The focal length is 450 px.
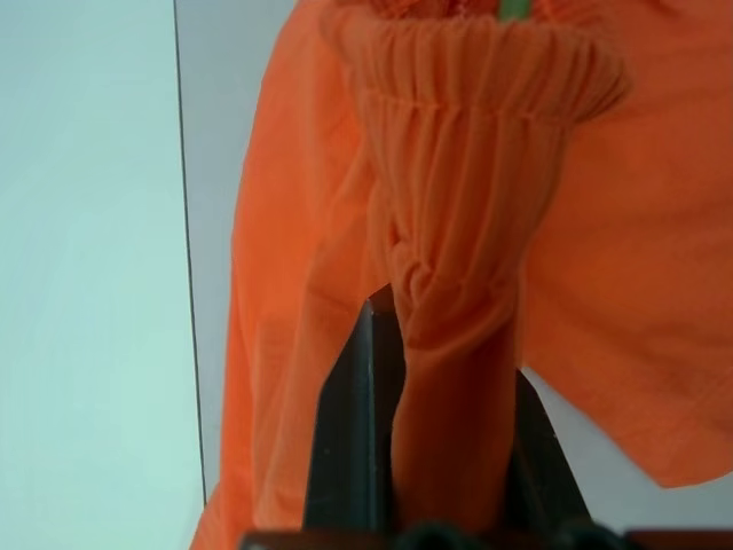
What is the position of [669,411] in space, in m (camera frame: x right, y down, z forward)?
(0.120, 0.053, 0.175)

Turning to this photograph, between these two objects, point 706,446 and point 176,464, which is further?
point 176,464

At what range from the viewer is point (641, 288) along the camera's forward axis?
17.7cm

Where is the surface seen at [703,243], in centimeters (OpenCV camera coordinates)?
(13.3, -1.3, 17.4)

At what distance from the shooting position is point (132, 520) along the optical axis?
0.920 feet

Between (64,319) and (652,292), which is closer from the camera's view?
(652,292)

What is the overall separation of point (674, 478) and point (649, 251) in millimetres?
89

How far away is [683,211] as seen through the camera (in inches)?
6.96

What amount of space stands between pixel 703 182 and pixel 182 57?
0.310m

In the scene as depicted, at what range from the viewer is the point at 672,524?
0.566ft

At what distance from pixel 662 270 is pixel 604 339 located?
35 mm

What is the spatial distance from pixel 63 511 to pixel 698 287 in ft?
1.284

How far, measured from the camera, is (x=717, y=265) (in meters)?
0.171

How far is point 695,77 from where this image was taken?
17.6 centimetres

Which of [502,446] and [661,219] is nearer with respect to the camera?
[502,446]

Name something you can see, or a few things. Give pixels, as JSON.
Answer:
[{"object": "gathered waistband", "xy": [481, 80]}]

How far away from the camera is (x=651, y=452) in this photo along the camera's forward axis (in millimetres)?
175

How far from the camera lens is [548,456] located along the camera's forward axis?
0.062m
